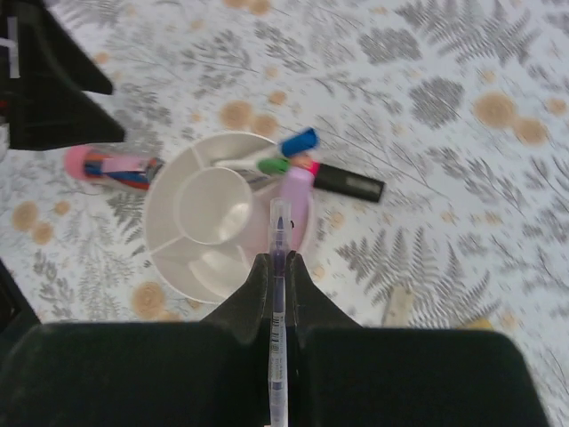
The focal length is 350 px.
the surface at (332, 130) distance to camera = 0.395 m
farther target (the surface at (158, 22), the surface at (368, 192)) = the surface at (158, 22)
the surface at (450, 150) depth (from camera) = 0.364 m
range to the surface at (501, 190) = 0.344 m
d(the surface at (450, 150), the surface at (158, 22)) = 0.424 m
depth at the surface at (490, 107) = 0.367 m
